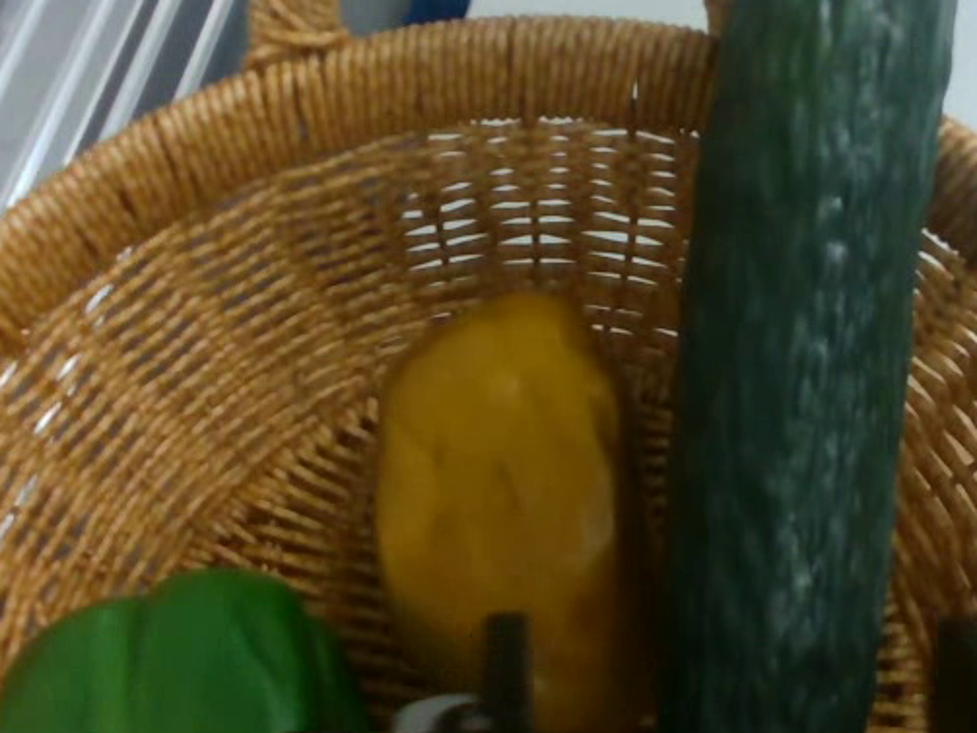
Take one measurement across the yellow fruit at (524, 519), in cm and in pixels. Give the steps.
Physical span ≈ 4.9 cm
Edges: (376, 538), (629, 507)
Span in the image = sqrt((629 - 376)^2 + (538 - 507)^2) = 255 px
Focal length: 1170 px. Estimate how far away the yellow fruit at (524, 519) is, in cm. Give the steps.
Depth = focal length * physical span / span in the image = 1170 * 4.9 / 255 = 22.5 cm
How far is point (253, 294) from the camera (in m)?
0.27
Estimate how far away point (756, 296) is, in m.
0.18
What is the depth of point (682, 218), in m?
0.25
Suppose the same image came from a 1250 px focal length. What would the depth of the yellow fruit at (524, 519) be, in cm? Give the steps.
Depth = focal length * physical span / span in the image = 1250 * 4.9 / 255 = 24.0 cm
